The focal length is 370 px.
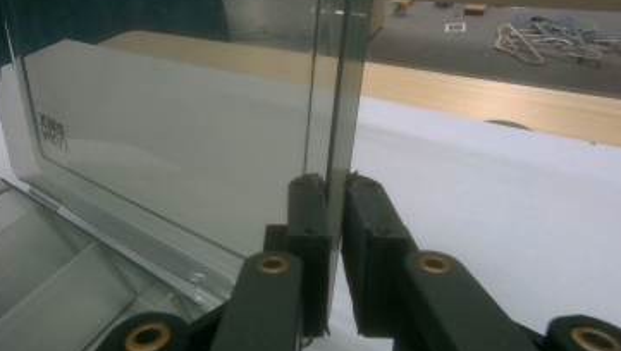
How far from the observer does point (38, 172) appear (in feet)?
0.65

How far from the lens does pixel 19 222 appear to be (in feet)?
0.54

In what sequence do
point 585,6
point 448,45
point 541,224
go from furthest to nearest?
point 448,45 → point 585,6 → point 541,224

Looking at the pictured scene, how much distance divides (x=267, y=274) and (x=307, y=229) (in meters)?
0.01

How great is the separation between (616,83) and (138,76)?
5.940ft

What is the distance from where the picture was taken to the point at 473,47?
5.999ft

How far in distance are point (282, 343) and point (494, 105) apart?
30.4cm

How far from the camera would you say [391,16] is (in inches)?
87.14

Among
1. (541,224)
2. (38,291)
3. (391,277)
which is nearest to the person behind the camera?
(391,277)

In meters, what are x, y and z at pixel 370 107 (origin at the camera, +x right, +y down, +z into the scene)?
(0.045, -0.050, 0.281)

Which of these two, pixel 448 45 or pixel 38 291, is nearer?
pixel 38 291

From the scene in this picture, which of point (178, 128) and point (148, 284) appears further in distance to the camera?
point (148, 284)

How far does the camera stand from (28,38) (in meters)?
0.18

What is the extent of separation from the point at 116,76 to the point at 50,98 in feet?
0.16

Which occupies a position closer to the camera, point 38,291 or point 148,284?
point 38,291

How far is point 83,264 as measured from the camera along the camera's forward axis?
0.473 ft

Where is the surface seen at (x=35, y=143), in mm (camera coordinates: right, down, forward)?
(-147, -17, 193)

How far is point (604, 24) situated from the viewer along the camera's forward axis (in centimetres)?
179.1

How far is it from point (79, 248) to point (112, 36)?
0.11 meters

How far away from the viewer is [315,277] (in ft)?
0.25

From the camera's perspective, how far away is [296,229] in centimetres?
7.7

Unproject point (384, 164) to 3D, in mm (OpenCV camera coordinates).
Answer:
(45, -7, 231)

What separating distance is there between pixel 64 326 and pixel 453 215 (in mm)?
185
